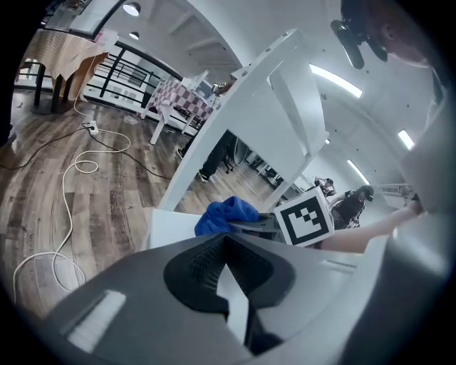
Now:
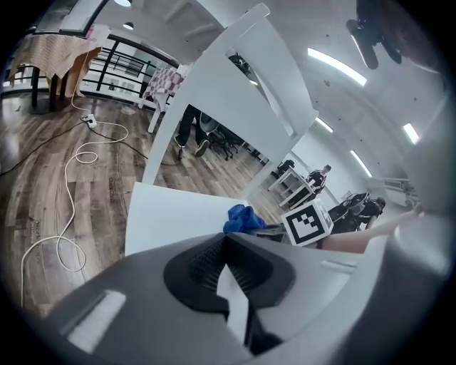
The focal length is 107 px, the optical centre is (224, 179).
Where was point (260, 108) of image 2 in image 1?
[286, 133]
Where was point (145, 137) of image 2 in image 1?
[148, 148]
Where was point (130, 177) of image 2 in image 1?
[132, 190]
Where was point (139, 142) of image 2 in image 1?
[141, 154]
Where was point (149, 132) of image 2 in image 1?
[151, 144]
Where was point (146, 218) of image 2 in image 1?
hidden
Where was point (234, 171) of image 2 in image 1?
[235, 184]
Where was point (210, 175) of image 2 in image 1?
[213, 189]
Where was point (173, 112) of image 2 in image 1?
[209, 135]
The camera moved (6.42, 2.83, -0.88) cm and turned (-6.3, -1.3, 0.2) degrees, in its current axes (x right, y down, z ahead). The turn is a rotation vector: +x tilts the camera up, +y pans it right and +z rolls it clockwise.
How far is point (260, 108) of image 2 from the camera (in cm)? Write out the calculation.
In image 1: (286, 133)
Lens distortion: too large to triangulate
Depth by eye ≈ 19.8 cm
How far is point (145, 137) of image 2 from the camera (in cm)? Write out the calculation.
In image 1: (148, 148)
Lens distortion: too large to triangulate
Depth by eye ≈ 98.7 cm
